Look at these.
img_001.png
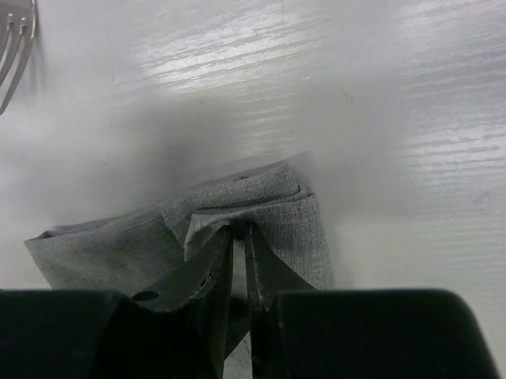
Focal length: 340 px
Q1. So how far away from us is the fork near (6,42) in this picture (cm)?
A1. Approximately 15.9 centimetres.

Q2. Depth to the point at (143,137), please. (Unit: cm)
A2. Approximately 16.5 centimetres.

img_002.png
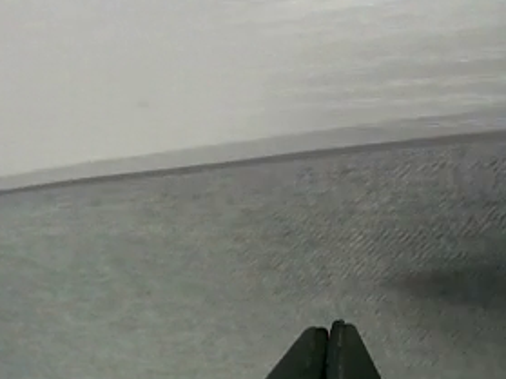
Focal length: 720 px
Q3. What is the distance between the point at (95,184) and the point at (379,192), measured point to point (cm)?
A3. Approximately 10.5 centimetres.

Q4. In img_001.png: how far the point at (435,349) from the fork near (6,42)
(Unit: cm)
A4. Approximately 20.5 centimetres.

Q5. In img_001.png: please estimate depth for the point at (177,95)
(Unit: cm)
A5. Approximately 15.1 centimetres.

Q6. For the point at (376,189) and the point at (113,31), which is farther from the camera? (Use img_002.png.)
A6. The point at (113,31).

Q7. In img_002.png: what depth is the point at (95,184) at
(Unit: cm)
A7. Approximately 21.5 centimetres.

